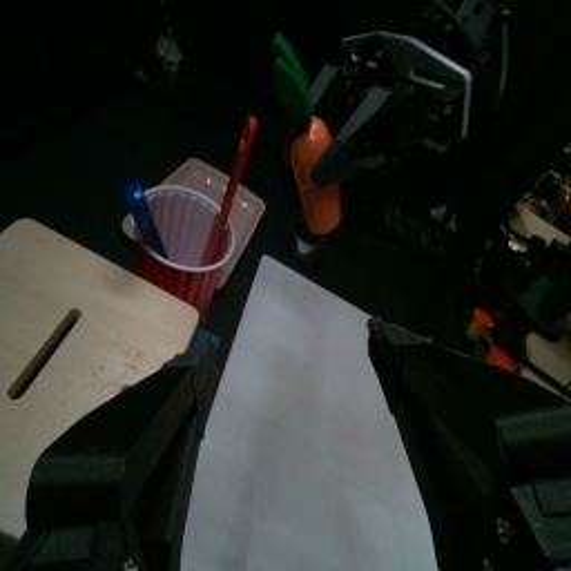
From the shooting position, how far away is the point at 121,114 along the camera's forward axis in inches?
23.48

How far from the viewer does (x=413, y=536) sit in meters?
0.35

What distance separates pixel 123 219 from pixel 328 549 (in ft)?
1.24

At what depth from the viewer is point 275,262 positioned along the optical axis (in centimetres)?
52.0

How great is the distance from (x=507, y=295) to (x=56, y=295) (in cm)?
79.2

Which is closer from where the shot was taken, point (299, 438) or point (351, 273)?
point (299, 438)

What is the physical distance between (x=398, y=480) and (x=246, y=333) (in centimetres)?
21.0

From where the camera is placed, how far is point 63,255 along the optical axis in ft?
0.83

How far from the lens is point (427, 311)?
23.72 inches

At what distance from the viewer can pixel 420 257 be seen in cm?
69.9

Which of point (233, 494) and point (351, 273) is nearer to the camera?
point (233, 494)

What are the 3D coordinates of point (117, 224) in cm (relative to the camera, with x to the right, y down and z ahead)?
(-21.8, -6.2, 44.7)

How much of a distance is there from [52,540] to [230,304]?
37.5 cm

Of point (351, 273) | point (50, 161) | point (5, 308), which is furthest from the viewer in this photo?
point (351, 273)

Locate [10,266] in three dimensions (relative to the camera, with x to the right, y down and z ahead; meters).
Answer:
(-0.186, -0.011, 0.232)

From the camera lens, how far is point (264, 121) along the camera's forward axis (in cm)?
79.4

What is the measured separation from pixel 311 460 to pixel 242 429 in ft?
0.24

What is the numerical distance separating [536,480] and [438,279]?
655 mm

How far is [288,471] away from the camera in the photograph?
339mm

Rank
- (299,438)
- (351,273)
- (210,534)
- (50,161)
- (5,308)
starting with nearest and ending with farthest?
(5,308) < (210,534) < (299,438) < (50,161) < (351,273)

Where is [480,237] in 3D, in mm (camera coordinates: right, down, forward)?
(451, -88, 806)

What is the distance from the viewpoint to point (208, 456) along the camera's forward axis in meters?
0.32

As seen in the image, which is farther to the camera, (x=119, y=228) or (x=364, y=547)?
(x=119, y=228)
